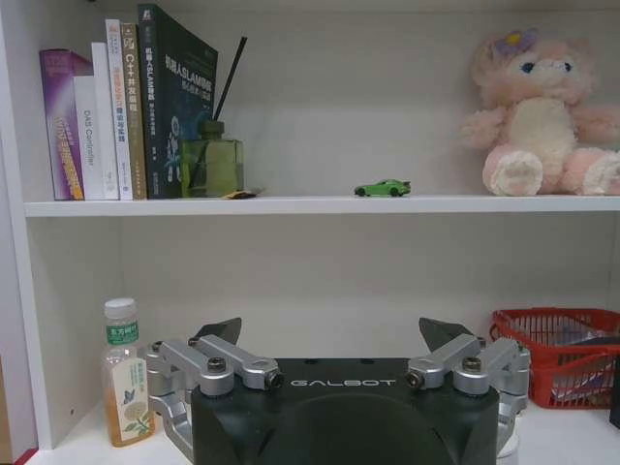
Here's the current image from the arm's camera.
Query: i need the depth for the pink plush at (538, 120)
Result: 22.9 in
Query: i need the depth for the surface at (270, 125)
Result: 27.6 in
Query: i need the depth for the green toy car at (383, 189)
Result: 21.5 in
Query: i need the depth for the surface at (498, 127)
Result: 23.8 in
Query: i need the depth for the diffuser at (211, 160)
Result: 23.0 in
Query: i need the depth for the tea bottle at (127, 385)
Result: 20.6 in
